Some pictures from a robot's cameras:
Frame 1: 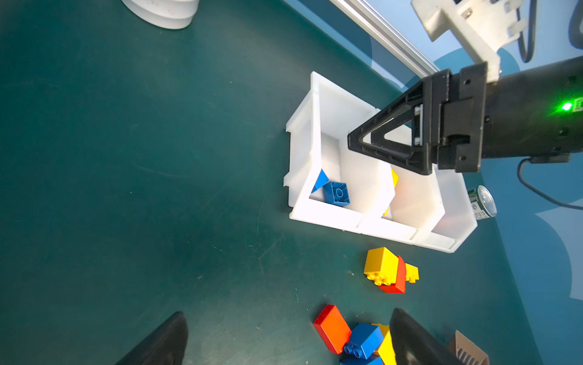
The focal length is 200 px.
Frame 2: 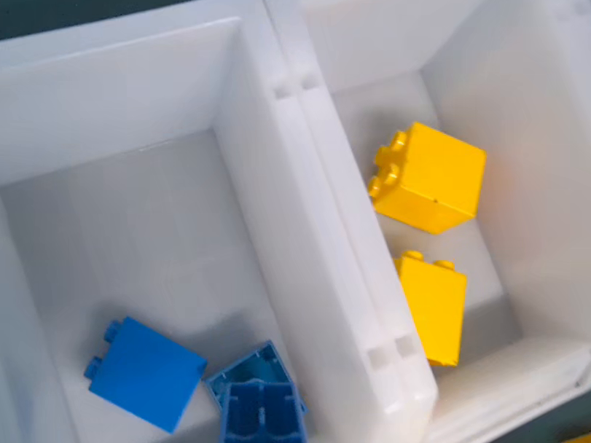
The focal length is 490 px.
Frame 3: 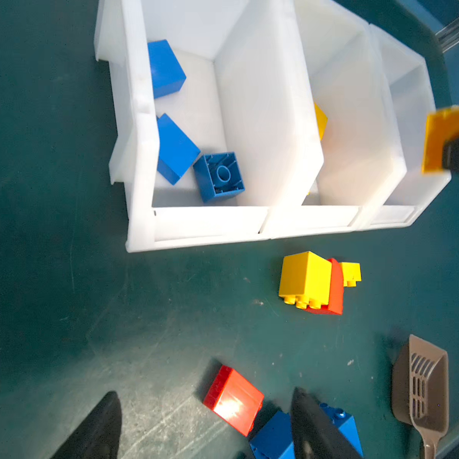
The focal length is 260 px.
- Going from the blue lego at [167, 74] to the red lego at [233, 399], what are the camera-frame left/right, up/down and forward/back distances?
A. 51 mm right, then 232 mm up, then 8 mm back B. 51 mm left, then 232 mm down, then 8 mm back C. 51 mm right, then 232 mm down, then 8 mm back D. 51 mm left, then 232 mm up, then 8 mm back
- C
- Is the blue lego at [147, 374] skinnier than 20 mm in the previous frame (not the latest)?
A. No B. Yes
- A
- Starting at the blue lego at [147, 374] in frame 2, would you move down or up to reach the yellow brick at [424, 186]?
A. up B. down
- A
